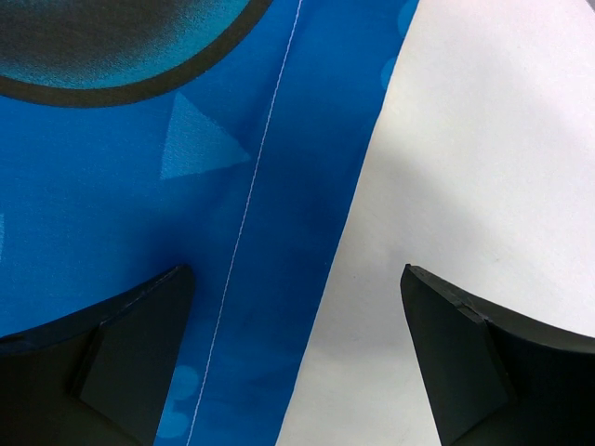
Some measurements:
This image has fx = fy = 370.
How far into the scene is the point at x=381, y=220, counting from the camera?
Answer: 164 millimetres
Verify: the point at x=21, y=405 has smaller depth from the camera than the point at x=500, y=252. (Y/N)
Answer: Y
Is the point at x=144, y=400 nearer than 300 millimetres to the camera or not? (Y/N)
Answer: Y
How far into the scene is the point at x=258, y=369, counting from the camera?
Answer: 171 millimetres
